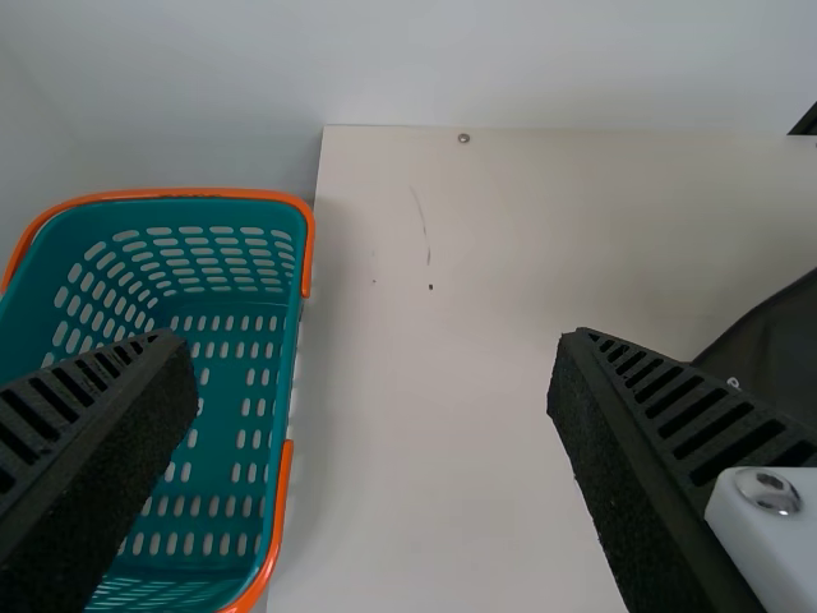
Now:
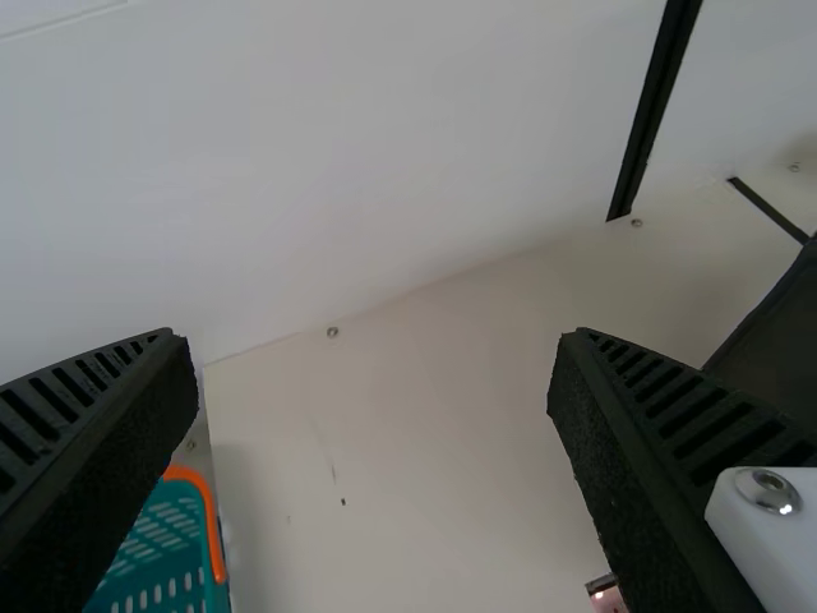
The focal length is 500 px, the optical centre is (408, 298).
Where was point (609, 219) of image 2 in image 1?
[792, 133]
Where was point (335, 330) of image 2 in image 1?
[466, 137]
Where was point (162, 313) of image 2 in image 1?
[319, 39]
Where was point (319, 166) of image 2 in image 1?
out of view
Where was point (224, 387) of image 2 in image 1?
[342, 149]
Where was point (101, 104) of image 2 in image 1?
out of view
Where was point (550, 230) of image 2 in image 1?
[727, 118]
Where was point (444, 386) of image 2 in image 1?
[562, 224]
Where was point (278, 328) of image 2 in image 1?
[414, 112]
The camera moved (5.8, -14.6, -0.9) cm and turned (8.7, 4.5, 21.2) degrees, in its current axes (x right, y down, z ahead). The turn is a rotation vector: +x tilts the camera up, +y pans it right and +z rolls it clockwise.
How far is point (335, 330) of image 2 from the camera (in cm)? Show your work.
Same point in image 1: (466, 137)
Lens distortion: small
With the camera's turn undone = (466, 137) rotated by (-8.7, -4.5, -21.2) degrees = (380, 214)
Disparity in y = 214 − 330 = -116 px
Pixels from centre = 214 − 298 = -84 px
Depth = (focal length × move down − pixels from centre × move ahead) / disparity = (500 × (-14.6) − (-84) × (-0.9)) / (-116) = (-7300 − 75.6) / (-116) = -7375.6 / (-116) = 63.6 cm
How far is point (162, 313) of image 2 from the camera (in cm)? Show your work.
Same point in image 1: (319, 39)
Lens distortion: small
With the camera's turn undone = (319, 39) rotated by (-8.7, -4.5, -21.2) degrees = (213, 176)
Disparity in y = 176 − 313 = -137 px
Pixels from centre = 176 − 298 = -122 px
Depth = (focal length × move down − pixels from centre × move ahead) / disparity = (500 × (-14.6) − (-122) × (-0.9)) / (-137) = (-7300 − 109.8) / (-137) = -7409.8 / (-137) = 54.1 cm
